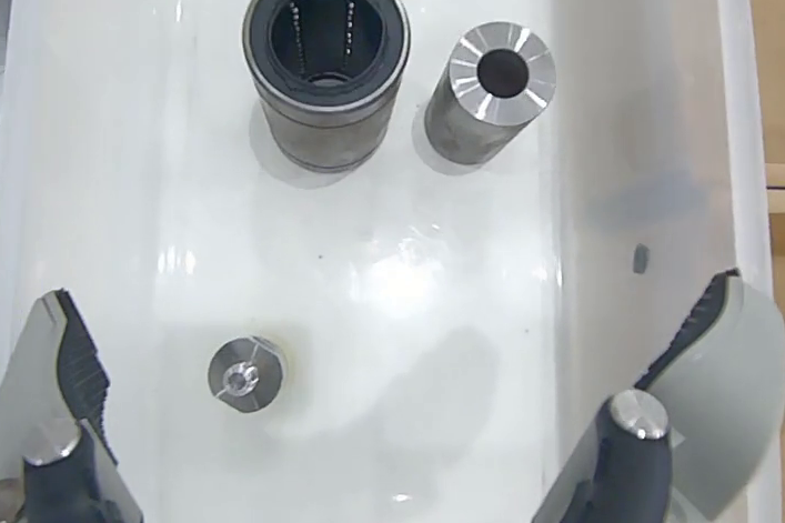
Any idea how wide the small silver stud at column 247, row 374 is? About 24mm.
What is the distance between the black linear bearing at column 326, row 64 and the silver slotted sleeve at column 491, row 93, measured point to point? About 69mm.
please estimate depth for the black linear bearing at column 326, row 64 About 216mm.
